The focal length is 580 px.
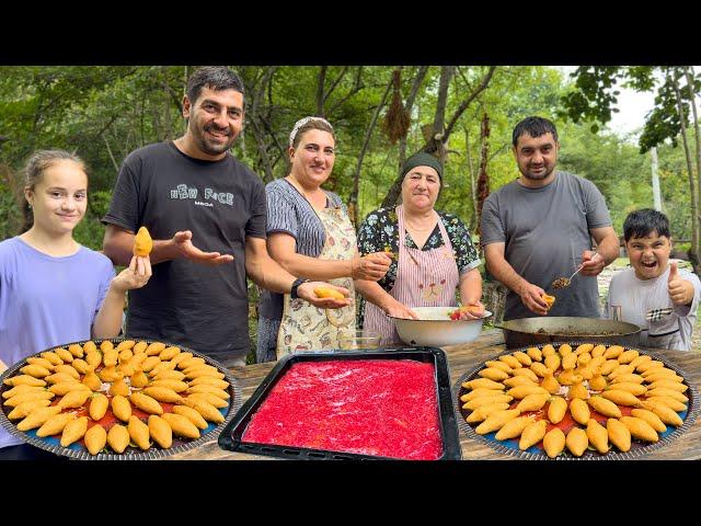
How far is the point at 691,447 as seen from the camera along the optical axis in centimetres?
161

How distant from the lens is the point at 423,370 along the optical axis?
2350 millimetres

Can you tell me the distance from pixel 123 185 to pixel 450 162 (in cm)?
1317

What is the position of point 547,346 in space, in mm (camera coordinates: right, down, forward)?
(814, 347, 2387)

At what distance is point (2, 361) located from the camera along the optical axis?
224cm

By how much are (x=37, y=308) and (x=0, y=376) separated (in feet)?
1.17

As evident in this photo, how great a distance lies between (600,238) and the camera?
3.67 meters

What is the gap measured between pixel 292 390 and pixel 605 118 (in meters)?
5.78

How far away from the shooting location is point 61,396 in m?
1.96

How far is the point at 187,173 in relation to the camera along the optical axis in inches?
109

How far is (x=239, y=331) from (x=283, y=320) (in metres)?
0.32

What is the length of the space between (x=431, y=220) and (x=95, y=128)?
9505 millimetres

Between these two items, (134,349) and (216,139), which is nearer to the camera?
(134,349)

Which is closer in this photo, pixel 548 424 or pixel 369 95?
pixel 548 424

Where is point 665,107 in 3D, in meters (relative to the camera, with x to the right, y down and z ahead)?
(3.72, -1.83, 6.80)

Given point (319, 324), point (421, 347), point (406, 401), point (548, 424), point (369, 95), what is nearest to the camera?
point (548, 424)

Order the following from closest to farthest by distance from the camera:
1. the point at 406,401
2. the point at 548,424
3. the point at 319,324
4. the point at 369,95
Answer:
the point at 548,424, the point at 406,401, the point at 319,324, the point at 369,95

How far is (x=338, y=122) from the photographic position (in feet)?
34.0

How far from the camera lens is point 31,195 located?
233 centimetres

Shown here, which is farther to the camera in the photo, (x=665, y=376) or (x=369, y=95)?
(x=369, y=95)

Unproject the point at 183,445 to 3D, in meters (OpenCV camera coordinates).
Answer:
(-0.48, 0.52, 1.65)

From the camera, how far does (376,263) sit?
9.23 feet

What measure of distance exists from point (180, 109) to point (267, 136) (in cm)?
163
